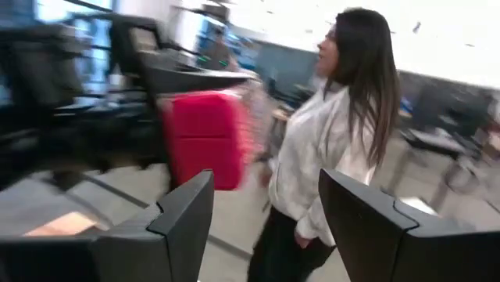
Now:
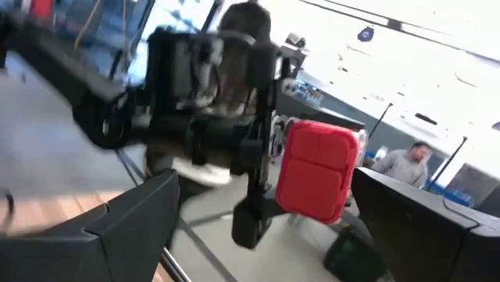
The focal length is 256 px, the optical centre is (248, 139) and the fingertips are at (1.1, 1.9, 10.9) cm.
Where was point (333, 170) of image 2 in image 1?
[221, 138]
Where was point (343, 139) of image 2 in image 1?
[218, 103]
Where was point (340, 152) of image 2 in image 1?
[220, 117]
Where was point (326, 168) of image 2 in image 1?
[214, 138]
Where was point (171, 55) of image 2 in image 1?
[17, 59]
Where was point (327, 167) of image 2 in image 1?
[214, 136]
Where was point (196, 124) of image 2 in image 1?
[86, 130]
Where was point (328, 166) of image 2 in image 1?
[214, 135]
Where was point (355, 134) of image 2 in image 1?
[230, 92]
